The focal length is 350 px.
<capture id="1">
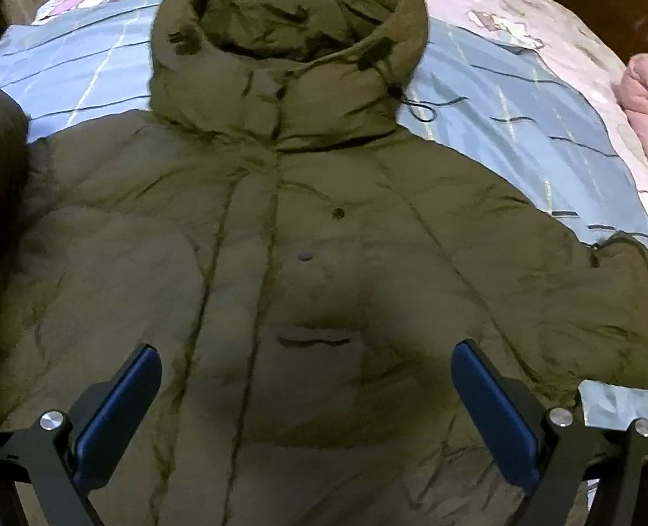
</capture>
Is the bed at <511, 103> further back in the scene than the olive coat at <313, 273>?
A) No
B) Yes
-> B)
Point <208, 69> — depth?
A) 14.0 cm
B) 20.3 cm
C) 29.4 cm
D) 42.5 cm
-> C)
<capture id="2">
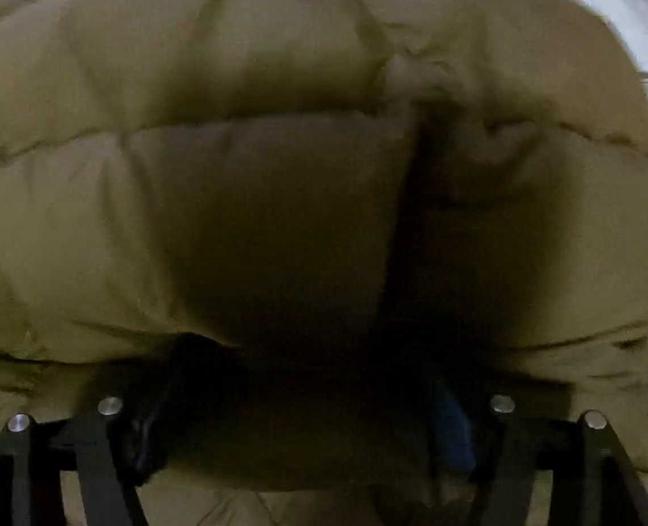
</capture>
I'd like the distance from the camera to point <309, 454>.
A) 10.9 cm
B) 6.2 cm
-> A)
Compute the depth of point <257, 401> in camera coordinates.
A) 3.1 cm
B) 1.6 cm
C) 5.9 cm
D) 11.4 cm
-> D)
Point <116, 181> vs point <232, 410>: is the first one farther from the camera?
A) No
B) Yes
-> A)
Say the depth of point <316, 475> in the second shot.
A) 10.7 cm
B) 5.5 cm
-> A)
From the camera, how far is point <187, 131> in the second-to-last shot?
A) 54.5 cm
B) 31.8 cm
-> B)
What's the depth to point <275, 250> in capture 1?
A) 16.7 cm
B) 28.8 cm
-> B)
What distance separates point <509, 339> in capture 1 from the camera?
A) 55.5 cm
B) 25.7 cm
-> B)
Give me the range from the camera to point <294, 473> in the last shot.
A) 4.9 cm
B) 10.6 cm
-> B)
